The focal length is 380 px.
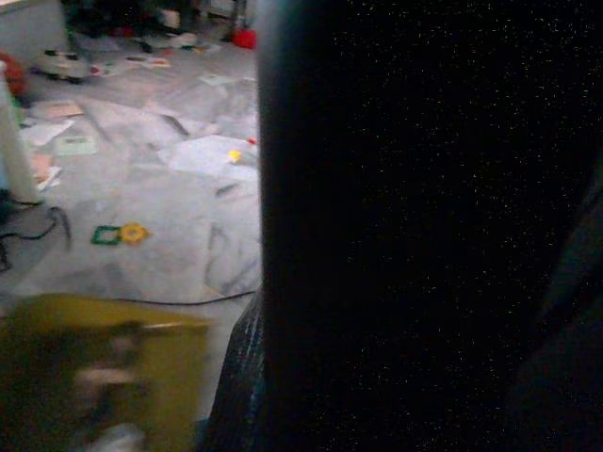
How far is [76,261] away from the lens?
1.02 m

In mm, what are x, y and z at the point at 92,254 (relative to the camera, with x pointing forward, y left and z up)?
(1047, 572, -94)

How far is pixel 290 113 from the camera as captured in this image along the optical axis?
1.97 inches

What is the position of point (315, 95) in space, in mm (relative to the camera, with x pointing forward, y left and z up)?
(50, -2, 16)

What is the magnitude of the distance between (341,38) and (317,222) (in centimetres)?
2.4

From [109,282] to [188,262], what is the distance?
0.21 meters

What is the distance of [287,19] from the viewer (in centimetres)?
4.7

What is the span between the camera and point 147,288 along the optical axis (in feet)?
3.28

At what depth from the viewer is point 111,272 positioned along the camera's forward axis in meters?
1.01

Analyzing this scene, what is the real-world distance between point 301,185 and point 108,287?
1.06 meters

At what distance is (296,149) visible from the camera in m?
0.05

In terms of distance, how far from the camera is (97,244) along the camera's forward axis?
42.48 inches

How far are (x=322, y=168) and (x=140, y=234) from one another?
3.898ft

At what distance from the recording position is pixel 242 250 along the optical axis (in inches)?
46.12

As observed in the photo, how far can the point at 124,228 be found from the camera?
1141 millimetres

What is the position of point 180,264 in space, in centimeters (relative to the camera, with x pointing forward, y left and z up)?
(108.3, 34.2, -12.3)

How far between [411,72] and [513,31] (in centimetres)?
1.3

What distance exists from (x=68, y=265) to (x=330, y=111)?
114.4cm
